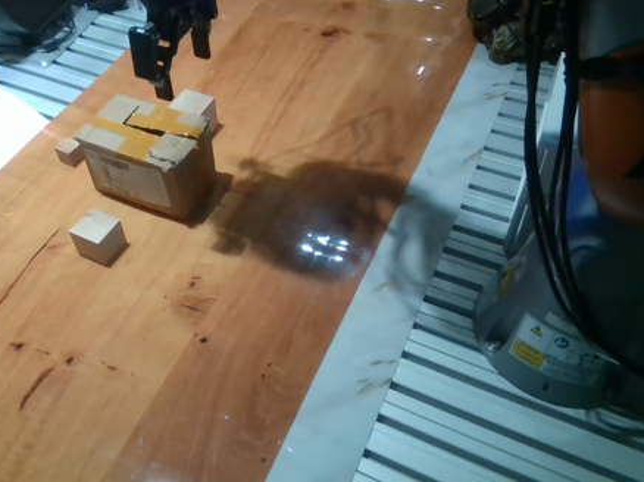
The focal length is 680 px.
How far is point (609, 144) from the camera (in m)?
0.50
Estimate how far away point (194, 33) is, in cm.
83.9
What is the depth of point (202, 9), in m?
0.84
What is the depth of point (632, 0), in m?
0.46
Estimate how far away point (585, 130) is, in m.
0.52
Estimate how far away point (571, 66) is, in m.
0.52
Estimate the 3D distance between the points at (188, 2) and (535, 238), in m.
0.45
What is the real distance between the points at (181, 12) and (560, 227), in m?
0.47
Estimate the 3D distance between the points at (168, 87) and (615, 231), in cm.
49.6
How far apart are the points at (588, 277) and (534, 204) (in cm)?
10.2
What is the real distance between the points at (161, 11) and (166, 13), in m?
0.01
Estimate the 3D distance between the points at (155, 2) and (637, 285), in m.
0.56
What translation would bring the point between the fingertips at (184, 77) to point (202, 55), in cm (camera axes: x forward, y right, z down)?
2.2, 2.0, -3.3
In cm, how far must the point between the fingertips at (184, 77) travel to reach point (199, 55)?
4.4
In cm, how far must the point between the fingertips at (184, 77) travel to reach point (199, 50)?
4.5
